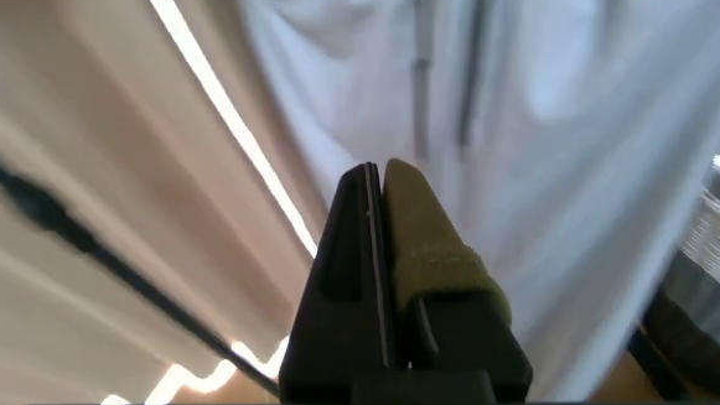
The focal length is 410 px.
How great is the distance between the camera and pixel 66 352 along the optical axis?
88.3 centimetres

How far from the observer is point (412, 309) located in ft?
0.274

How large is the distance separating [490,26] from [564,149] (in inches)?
3.24

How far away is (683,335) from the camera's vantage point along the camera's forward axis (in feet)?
2.635

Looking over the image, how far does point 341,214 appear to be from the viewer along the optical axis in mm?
113

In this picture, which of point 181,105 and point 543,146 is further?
point 181,105

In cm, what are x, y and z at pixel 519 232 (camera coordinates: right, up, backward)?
(12.9, -2.4, -33.3)

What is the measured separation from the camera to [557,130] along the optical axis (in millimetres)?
231

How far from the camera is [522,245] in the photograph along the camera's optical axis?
1.139ft

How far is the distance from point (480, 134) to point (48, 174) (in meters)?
0.554

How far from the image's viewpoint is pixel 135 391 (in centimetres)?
110.4

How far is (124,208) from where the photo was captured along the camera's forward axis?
0.614m

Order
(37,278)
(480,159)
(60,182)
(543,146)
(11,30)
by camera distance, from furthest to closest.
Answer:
(37,278), (60,182), (11,30), (480,159), (543,146)

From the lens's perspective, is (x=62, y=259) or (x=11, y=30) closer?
(x=11, y=30)

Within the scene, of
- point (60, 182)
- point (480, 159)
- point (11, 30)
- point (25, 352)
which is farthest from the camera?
point (25, 352)

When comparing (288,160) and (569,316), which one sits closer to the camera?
(569,316)

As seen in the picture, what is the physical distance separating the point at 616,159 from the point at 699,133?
0.120ft

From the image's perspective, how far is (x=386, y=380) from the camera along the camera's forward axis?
0.066m

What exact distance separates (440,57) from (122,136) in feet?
1.614

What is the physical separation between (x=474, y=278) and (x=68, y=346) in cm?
107.3

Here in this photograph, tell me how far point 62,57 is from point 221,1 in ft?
0.714

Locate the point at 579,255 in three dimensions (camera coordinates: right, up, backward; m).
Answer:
(0.165, -0.040, -0.310)

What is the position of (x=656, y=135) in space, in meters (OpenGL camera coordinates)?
(0.147, 0.033, -0.204)
